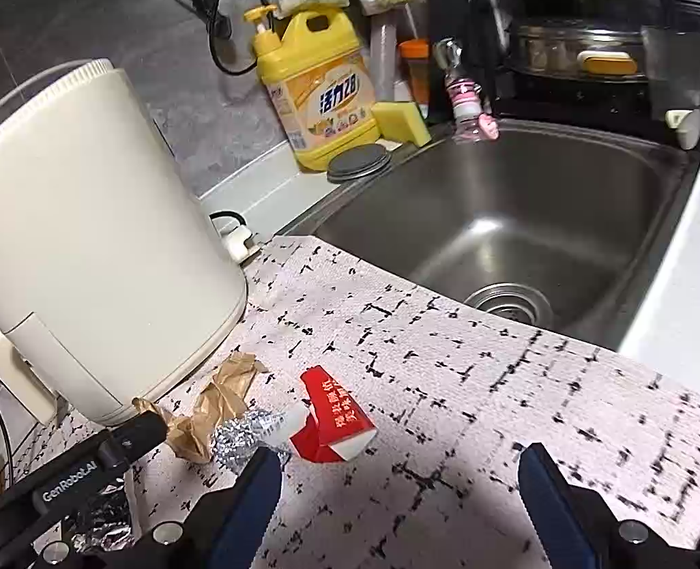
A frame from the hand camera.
Q: Farther one, the steel sink seen at (506, 226) or the red wrapper seen at (333, 416)?
A: The steel sink.
Q: Which is closest to the camera between the yellow detergent bottle seen at (318, 83) and the surface at (177, 361)?
A: The surface at (177, 361).
Q: camera to the surface at (654, 377) longer than camera to the surface at (213, 47)?
A: No.
Q: Tell me if the surface at (120, 484) is nearer to the camera than 0.46 m.
A: Yes.
Q: The surface at (551, 200) or the surface at (640, 329): which one is farther away from the camera?
A: The surface at (551, 200).
Q: The surface at (551, 200) from the red wrapper seen at (333, 416), distance?
A: ~0.43 m.
Q: Give me the range from the camera to the surface at (421, 381).
A: ~0.24 m.
